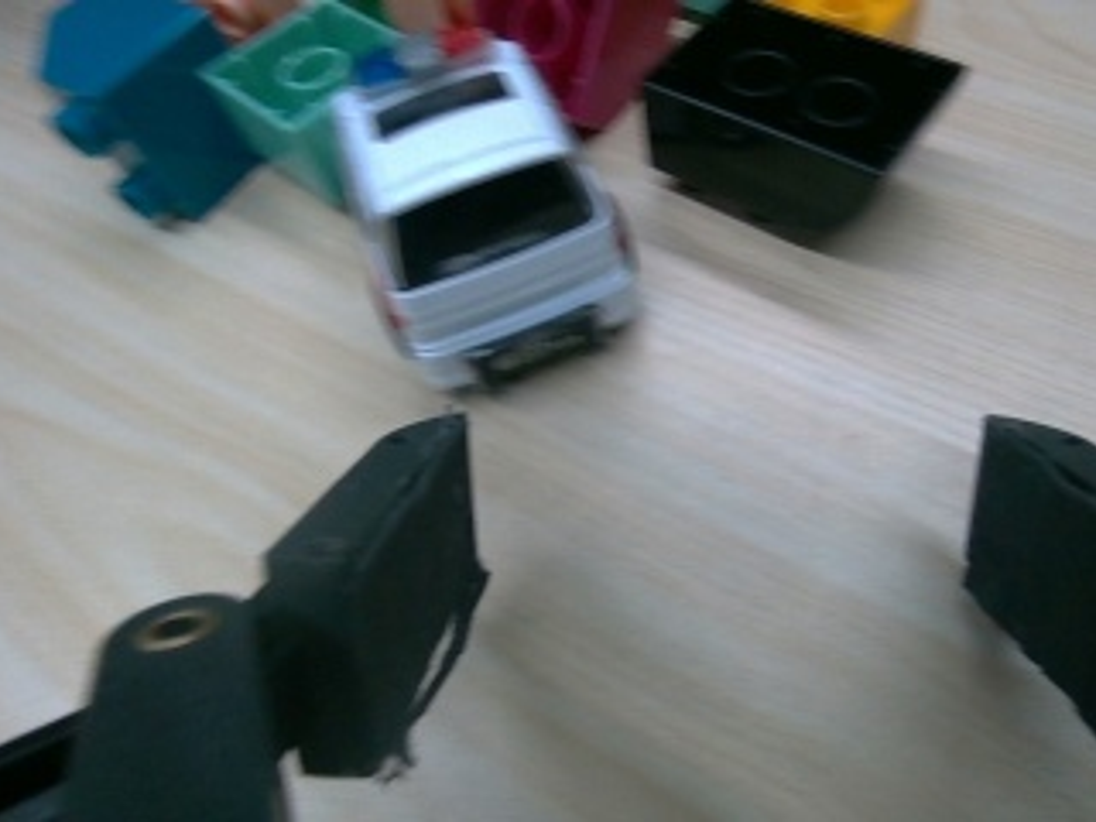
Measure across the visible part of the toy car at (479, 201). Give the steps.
Real span ≈ 3.3 cm
Edges: (369, 244), (582, 161)
Span in pixels = √((582 - 369)² + (244 - 161)²) = 229 px
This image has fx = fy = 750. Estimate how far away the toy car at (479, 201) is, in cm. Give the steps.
Distance = focal length · real span / span in pixels = 750 · 3.3 / 229 = 10.8 cm
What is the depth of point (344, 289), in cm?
14.5
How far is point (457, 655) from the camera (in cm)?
10.4
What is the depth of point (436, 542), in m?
0.078
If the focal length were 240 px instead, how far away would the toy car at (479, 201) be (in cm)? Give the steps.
Distance = focal length · real span / span in pixels = 240 · 3.3 / 229 = 3.5 cm
